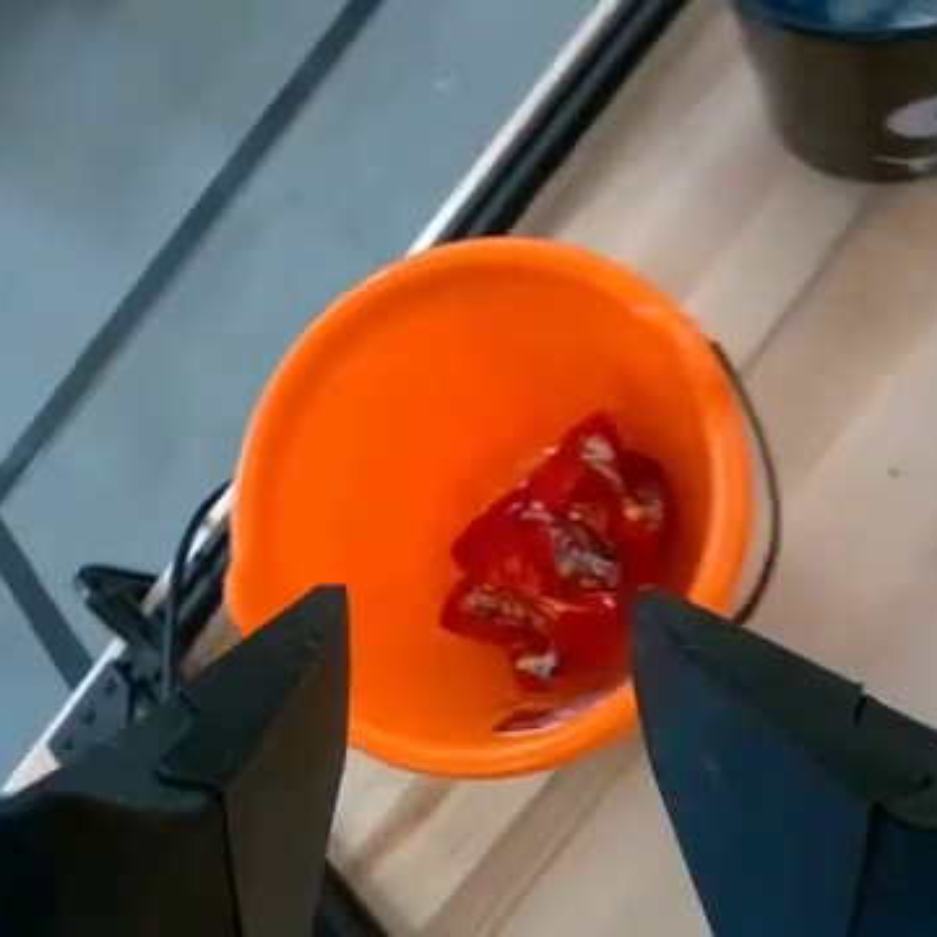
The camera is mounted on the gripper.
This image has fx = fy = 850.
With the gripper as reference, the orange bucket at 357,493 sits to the left.
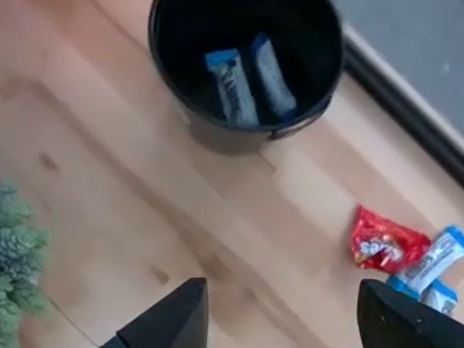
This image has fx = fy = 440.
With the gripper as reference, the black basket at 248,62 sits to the left.
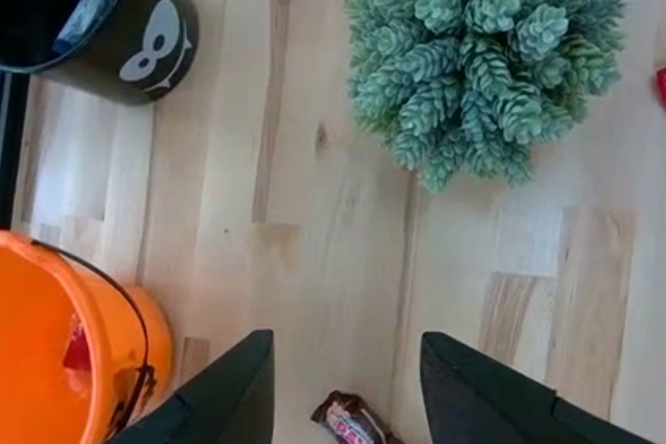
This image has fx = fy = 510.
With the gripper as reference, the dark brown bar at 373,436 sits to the right.
